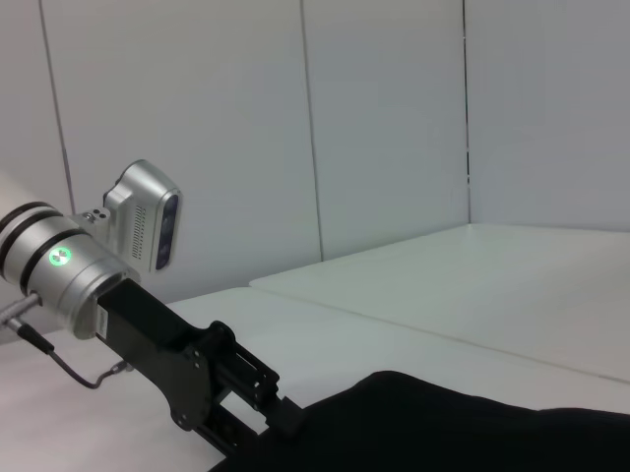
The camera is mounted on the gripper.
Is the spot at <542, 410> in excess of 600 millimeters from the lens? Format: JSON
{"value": false}
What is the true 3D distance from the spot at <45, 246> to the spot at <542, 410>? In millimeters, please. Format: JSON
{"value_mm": 348}
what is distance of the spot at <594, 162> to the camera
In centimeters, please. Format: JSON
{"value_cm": 110.3}
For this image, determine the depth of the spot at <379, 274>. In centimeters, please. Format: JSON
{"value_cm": 91.9}
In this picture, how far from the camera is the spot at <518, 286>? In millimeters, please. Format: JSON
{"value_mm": 786}
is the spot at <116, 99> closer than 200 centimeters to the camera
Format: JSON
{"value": true}
